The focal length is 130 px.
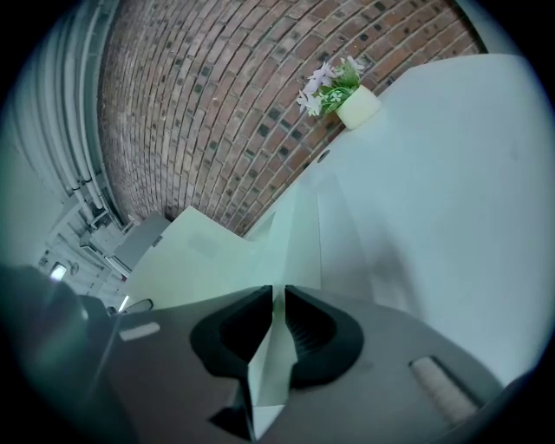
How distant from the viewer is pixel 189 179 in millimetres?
674

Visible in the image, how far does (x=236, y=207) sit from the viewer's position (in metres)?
0.759

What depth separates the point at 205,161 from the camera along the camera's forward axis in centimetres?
58.6

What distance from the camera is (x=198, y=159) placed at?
0.581 metres

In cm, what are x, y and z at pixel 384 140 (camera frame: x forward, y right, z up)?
(17.0, 18.8, 14.4)

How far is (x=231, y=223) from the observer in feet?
2.830

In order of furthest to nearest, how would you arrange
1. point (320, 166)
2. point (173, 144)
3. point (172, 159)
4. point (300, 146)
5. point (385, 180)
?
point (172, 159), point (173, 144), point (300, 146), point (320, 166), point (385, 180)

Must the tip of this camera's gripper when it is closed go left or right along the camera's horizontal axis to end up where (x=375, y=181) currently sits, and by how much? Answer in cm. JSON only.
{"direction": "right", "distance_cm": 14.3}

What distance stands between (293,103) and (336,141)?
205mm

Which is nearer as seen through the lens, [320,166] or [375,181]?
[375,181]

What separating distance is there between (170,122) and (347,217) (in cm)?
85.1

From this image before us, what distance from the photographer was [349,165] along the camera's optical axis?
0.777 feet

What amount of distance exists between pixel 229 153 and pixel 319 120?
402 millimetres

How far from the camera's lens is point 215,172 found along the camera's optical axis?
618mm

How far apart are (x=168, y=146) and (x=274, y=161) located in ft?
1.998

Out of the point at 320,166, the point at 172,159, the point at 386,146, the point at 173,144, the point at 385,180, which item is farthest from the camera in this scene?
the point at 172,159

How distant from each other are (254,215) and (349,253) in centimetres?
67.5

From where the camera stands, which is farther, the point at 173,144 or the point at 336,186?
the point at 173,144

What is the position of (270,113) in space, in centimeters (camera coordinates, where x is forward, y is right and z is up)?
(40.5, -2.7, 40.4)

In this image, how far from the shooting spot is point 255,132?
463 mm

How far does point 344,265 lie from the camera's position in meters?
0.132

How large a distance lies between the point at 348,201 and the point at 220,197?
705mm

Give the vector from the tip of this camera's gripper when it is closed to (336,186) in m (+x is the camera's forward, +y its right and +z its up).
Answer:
(0.130, 0.122, 0.121)

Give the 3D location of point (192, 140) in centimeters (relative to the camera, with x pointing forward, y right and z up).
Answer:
(51.6, -41.1, 39.6)

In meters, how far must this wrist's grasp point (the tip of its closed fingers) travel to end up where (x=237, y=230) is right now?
0.838

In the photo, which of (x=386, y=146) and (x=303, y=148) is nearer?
(x=386, y=146)
